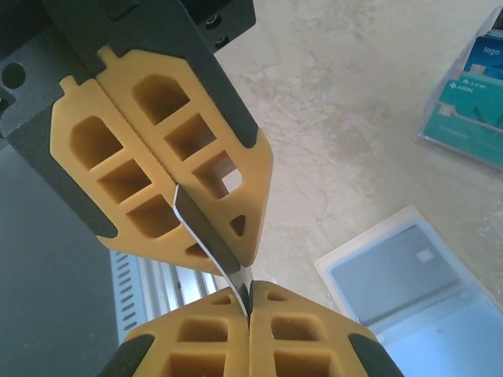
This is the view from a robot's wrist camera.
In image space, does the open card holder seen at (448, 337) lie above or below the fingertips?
below
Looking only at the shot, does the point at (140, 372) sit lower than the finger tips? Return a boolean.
true
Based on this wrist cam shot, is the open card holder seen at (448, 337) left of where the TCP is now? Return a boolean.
false
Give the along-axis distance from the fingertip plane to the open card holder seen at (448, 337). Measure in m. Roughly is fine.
0.09
